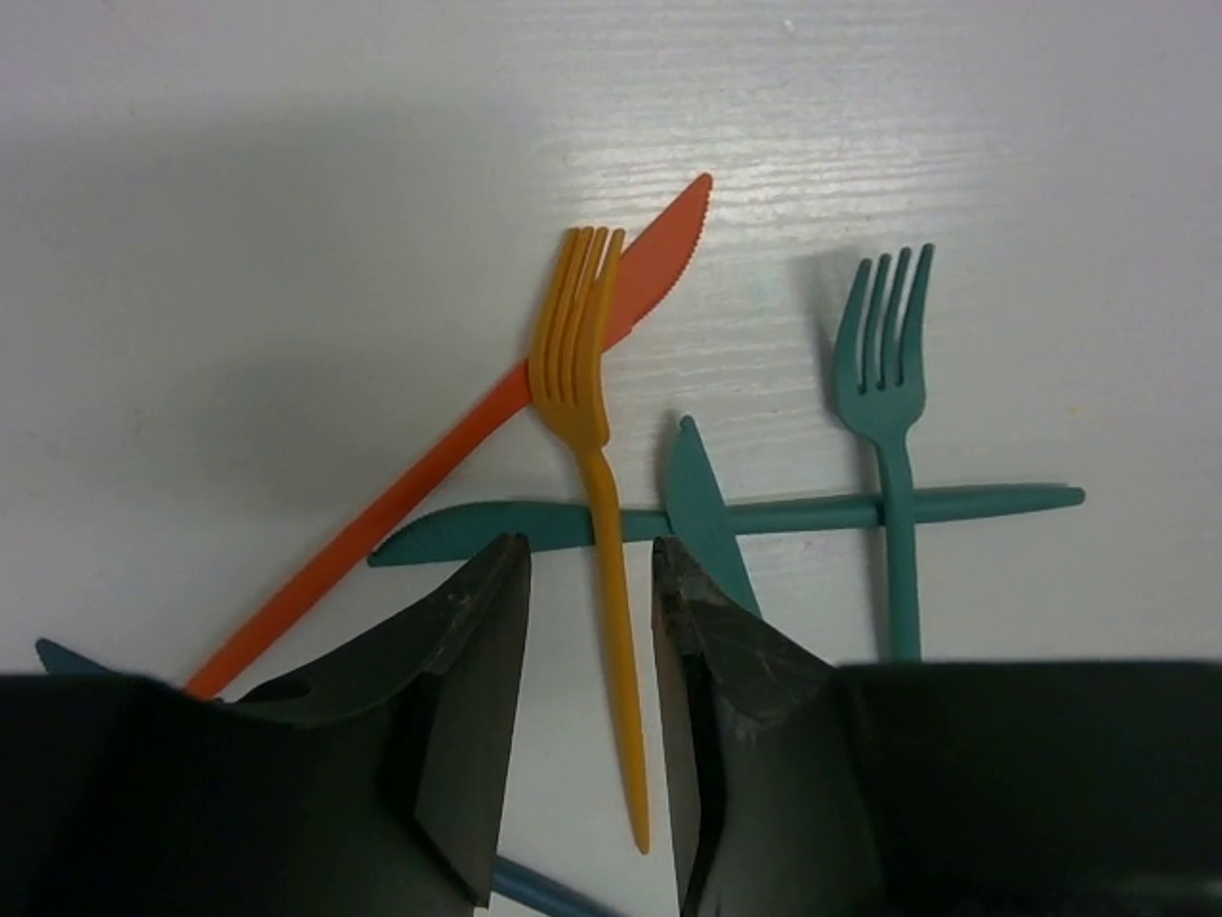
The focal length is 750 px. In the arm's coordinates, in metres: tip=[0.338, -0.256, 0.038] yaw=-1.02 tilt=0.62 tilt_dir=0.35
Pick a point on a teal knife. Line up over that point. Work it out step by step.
Teal knife: pixel (451, 533)
Going straight down, the gripper lands at: (572, 499)
Gap right in the image: about -0.029 m
Gap up in the image: about -0.008 m
Image right, in the arm's axes = (cos(yaw), sin(yaw)) = (cos(-1.02), sin(-1.02)) = (0.523, -0.852)
Image up, in the arm's axes = (-sin(yaw), cos(yaw)) = (0.852, 0.523)
Move = gap right * image right + gap up * image up = -0.029 * (0.523, -0.852) + (-0.008) * (0.852, 0.523) = (-0.022, 0.021) m
New position = tip + move = (0.338, -0.256) + (-0.022, 0.021) = (0.316, -0.235) m
Distance to move = sqrt((-0.022)^2 + 0.021^2) = 0.030 m
Lined up already (within 0.02 m)? 0.030 >= 0.02, so no
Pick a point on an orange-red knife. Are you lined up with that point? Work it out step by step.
Orange-red knife: pixel (659, 253)
Going straight down, the gripper lands at: (572, 499)
Gap right in the image: about 0.021 m
Gap up in the image: about 0.057 m
Image right, in the arm's axes = (cos(yaw), sin(yaw)) = (cos(-1.02), sin(-1.02)) = (0.523, -0.852)
Image up, in the arm's axes = (-sin(yaw), cos(yaw)) = (0.852, 0.523)
Move = gap right * image right + gap up * image up = 0.021 * (0.523, -0.852) + 0.057 * (0.852, 0.523) = (0.060, 0.012) m
New position = tip + move = (0.338, -0.256) + (0.060, 0.012) = (0.398, -0.244) m
Distance to move = sqrt(0.060^2 + 0.012^2) = 0.061 m
Lined up (within 0.02 m)? 0.061 >= 0.02, so no
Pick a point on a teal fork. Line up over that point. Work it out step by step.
Teal fork: pixel (875, 363)
Going straight down, the gripper lands at: (572, 499)
Gap right in the image: about 0.073 m
Gap up in the image: about 0.031 m
Image right, in the arm's axes = (cos(yaw), sin(yaw)) = (cos(-1.02), sin(-1.02)) = (0.523, -0.852)
Image up, in the arm's axes = (-sin(yaw), cos(yaw)) = (0.852, 0.523)
Move = gap right * image right + gap up * image up = 0.073 * (0.523, -0.852) + 0.031 * (0.852, 0.523) = (0.065, -0.046) m
New position = tip + move = (0.338, -0.256) + (0.065, -0.046) = (0.403, -0.302) m
Distance to move = sqrt(0.065^2 + (-0.046)^2) = 0.080 m
Lined up already (within 0.02 m)? 0.080 >= 0.02, so no
